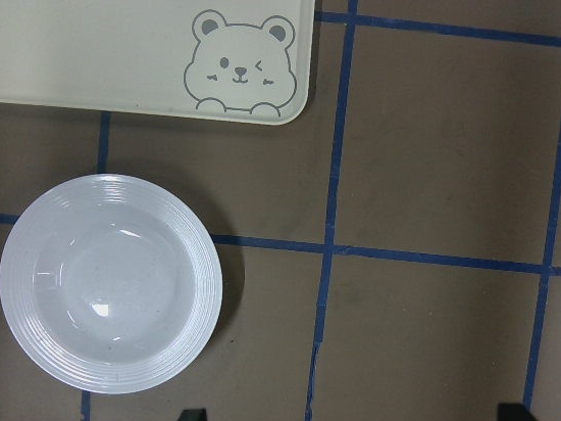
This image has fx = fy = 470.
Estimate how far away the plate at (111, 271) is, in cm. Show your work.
Real size ~ 22.3 cm
Opposite edges: (110, 175), (110, 392)
Size in pixels = 392 - 175 = 217 px
Depth = focal length * real size / size in pixels = 470 * 22.3 / 217 = 48.3 cm
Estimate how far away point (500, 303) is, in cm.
51.9
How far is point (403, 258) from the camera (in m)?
0.513
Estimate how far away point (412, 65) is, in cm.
49.6
